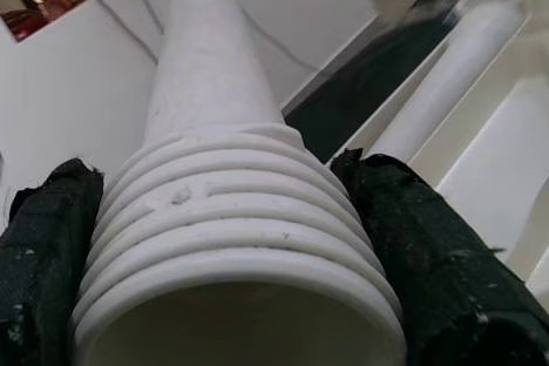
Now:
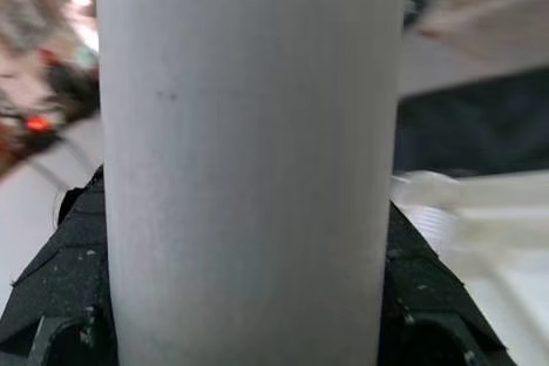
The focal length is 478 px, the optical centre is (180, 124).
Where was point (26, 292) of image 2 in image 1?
on the gripper
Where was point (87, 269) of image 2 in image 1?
on the gripper
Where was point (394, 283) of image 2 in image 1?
on the gripper
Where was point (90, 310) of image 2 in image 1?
on the gripper
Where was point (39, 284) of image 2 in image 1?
on the gripper
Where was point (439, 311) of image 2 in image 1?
on the gripper
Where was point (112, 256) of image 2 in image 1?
on the gripper
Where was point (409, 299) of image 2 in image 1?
on the gripper
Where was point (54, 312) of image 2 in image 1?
on the gripper
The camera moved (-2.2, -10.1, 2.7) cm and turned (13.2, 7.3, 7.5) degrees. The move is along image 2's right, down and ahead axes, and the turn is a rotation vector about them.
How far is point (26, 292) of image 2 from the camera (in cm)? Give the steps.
Match in image 1: it moves with the camera, so can't triangulate
Depth by eye ~ 6.4 cm
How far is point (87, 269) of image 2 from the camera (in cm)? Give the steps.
Match in image 1: it moves with the camera, so can't triangulate
Depth by eye ~ 6.5 cm
